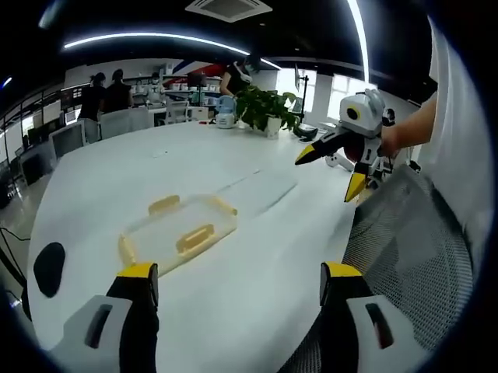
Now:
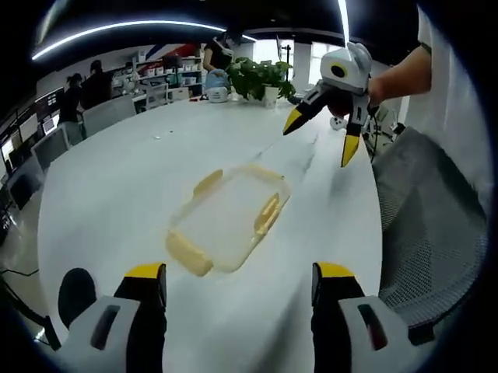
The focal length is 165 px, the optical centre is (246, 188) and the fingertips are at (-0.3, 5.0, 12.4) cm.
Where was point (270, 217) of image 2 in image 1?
[198, 244]
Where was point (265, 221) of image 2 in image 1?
[191, 246]
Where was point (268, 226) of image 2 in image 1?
[196, 252]
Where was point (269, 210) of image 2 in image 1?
[195, 238]
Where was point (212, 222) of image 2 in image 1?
[156, 237]
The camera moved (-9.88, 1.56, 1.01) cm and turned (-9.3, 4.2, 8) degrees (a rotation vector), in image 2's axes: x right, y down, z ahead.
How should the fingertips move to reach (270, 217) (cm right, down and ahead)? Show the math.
Same point in image 1: (198, 244)
Lens distortion: small
Without the rotation = (198, 244) rotated by (9.3, -4.2, -8) degrees = (193, 223)
Disparity in x = 193 - 270 = -77 px
Pixels from centre = 193 - 246 = -53 px
Depth = (focal length * move right - pixels from centre * move ahead) / disparity = (165 * (-9.88) - (-53) * 1.01) / (-77) = (-1630.2 - (-53.53)) / (-77) = -1576.67 / (-77) = 20.5 cm
Right of the camera = (x - centre x) * depth / focal length = (270 - 246) * 20.5 / 165 = 3.0 cm
Down from the camera = (y - centre y) * depth / focal length = (217 - 188) * 20.5 / 165 = 3.6 cm
From the fingertips = (right, down, depth) - fingertips = (3.0, 3.6, 20.5) - (-0.3, 5.0, 12.4) = (3.3, -1.4, 8.1) cm
Is that point where the fingertips would close? no
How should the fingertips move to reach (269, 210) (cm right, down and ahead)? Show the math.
Same point in image 1: (195, 238)
Lens distortion: small
Without the rotation = (195, 238) rotated by (9.3, -4.2, -8) degrees = (189, 218)
Disparity in x = 189 - 269 = -80 px
Pixels from centre = 189 - 246 = -57 px
Depth = (focal length * move right - pixels from centre * move ahead) / disparity = (165 * (-9.88) - (-57) * 1.01) / (-80) = (-1630.2 - (-57.57)) / (-80) = -1572.63 / (-80) = 19.7 cm
Right of the camera = (x - centre x) * depth / focal length = (269 - 246) * 19.7 / 165 = 2.7 cm
Down from the camera = (y - centre y) * depth / focal length = (210 - 188) * 19.7 / 165 = 2.6 cm
From the fingertips = (right, down, depth) - fingertips = (2.7, 2.6, 19.7) - (-0.3, 5.0, 12.4) = (3.0, -2.4, 7.3) cm
Is that point where the fingertips would close? no
